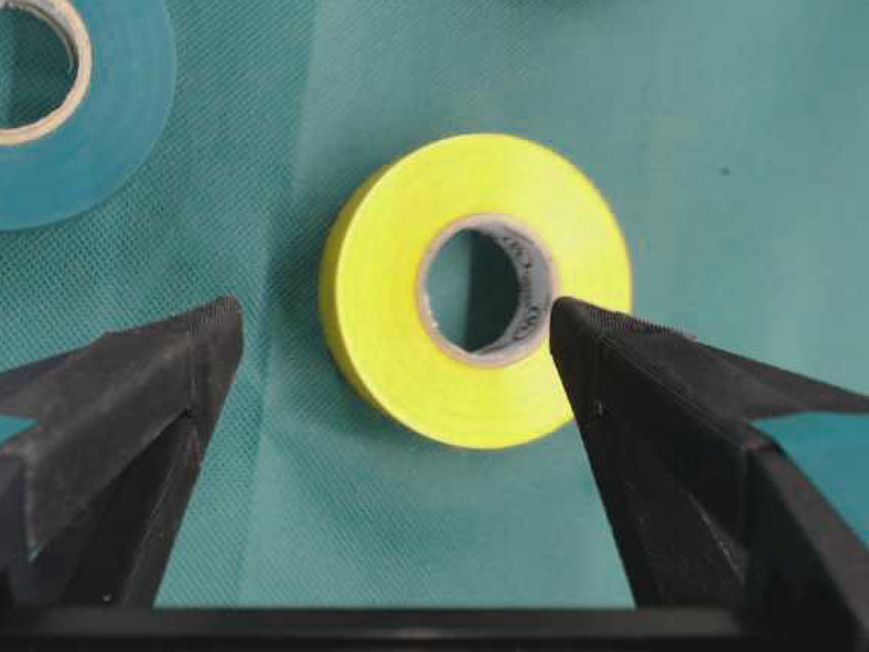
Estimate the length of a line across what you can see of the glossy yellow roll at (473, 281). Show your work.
Physical size ≈ 7.4 cm
Opposite edges: (399, 420), (546, 148)
Apparent size = √((546 − 399)² + (420 − 148)²) = 309 px
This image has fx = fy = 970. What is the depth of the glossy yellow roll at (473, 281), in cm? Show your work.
Depth = focal length × physical size ÷ apparent size = 970 × 7.4 ÷ 309 = 23.2 cm
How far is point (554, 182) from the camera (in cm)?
23.3
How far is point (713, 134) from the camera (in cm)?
26.7
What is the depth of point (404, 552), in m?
0.241
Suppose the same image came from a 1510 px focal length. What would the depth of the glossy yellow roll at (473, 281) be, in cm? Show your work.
Depth = focal length × physical size ÷ apparent size = 1510 × 7.4 ÷ 309 = 36.2 cm
